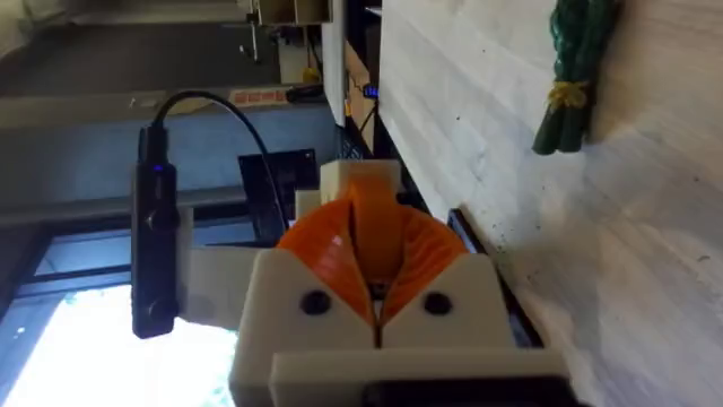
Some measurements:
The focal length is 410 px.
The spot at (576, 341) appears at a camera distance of 30.2 cm.
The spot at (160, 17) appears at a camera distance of 378.1 cm.
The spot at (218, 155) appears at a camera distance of 320.1 cm.
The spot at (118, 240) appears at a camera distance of 312.3 cm.
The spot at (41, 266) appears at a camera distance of 308.4 cm.
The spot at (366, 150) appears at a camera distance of 88.3 cm.
